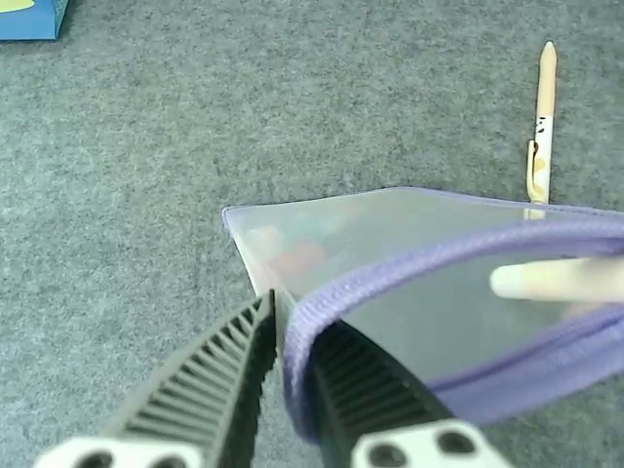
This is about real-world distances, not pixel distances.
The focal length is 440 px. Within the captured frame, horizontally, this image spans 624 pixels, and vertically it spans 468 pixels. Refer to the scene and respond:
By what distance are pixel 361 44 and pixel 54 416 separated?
0.34 m

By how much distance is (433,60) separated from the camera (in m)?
0.34

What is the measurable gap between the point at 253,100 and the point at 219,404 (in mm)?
289

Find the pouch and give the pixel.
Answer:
(390, 254)

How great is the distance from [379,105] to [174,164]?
16.1 centimetres

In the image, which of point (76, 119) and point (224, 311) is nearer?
point (224, 311)

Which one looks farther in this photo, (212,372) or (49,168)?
(49,168)

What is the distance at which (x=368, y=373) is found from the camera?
0.324 feet

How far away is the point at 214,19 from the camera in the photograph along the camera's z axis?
0.37m

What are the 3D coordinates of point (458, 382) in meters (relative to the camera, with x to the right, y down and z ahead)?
(0.039, 0.039, 0.116)

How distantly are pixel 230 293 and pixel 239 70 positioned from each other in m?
0.18

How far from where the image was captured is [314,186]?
317 millimetres

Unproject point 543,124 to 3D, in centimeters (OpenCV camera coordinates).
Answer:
(16.7, -7.9, 31.6)

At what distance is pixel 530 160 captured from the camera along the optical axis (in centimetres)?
31.0

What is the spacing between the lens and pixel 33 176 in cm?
33.3

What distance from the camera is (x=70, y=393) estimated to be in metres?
0.28

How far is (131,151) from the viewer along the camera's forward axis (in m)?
0.34
